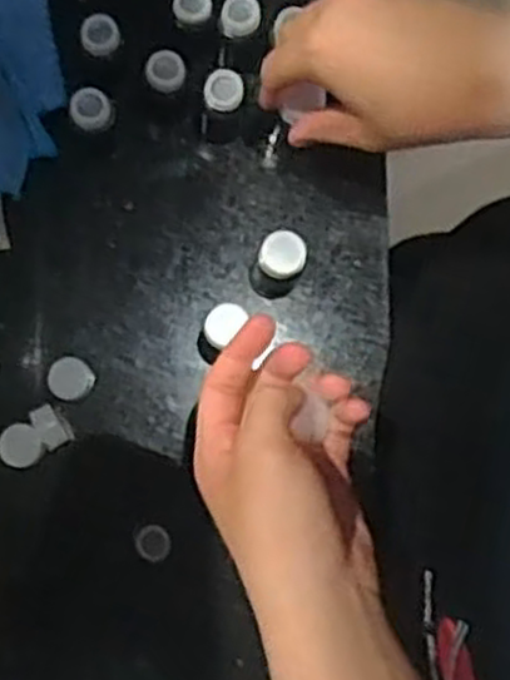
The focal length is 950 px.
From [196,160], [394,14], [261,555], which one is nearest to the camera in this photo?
[261,555]

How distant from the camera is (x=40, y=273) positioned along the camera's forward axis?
1.888ft

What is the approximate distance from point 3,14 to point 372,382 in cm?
31.6

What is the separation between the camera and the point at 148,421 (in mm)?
568

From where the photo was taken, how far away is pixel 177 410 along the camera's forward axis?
57.1cm

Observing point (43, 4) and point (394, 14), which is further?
point (43, 4)

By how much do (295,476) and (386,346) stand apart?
0.207 m

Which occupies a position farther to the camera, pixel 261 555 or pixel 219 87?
pixel 219 87

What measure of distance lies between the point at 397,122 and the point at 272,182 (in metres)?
0.140

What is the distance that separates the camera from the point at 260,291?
58.6cm

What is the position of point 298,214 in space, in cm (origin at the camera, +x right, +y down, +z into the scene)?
(2.7, -7.8, 59.0)

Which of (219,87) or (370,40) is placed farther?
(219,87)

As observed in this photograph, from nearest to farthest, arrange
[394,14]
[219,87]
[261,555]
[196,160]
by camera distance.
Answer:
[261,555], [394,14], [219,87], [196,160]

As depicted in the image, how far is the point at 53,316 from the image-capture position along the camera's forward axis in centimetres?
57.4

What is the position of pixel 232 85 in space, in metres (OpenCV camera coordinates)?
(-0.013, -0.146, 0.540)

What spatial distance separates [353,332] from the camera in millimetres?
587

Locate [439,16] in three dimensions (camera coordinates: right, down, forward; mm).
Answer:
(86, -152, 449)

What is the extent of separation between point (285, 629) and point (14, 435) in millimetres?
233

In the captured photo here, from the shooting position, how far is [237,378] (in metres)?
0.462

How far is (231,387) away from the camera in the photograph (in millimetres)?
462

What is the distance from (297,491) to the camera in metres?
0.398

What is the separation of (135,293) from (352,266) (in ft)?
0.443
